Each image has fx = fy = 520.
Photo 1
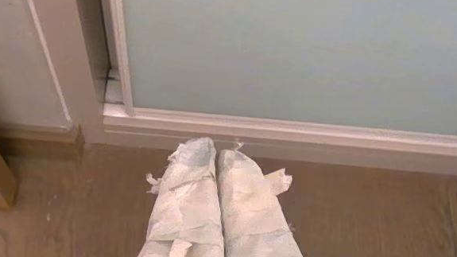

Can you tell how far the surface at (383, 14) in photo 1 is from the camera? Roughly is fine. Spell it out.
Fifty-six centimetres.
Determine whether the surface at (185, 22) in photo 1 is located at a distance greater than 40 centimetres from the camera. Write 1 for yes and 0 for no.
1
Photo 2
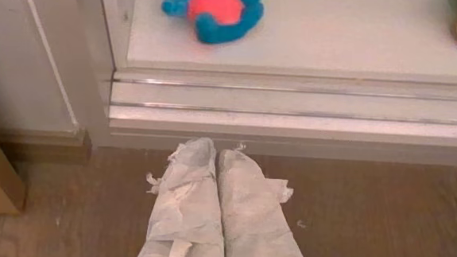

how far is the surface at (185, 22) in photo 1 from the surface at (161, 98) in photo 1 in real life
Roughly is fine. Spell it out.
Sixteen centimetres.
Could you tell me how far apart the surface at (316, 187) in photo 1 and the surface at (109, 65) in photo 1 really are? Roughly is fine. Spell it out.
Thirty-five centimetres.
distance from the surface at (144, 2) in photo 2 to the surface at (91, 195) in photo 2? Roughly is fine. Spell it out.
Thirty-one centimetres.
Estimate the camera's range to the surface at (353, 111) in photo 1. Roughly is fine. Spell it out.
Seventy-three centimetres.
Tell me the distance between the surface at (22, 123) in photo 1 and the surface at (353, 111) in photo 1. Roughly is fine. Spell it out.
Forty-five centimetres.
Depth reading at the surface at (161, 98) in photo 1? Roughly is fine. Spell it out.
Seventy-one centimetres.
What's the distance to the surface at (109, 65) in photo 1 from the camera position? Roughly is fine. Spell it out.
Seventy-five centimetres.
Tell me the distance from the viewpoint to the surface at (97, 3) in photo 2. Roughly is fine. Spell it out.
Sixty-three centimetres.
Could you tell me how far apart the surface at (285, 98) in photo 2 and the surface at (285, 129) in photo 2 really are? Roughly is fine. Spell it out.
Five centimetres.
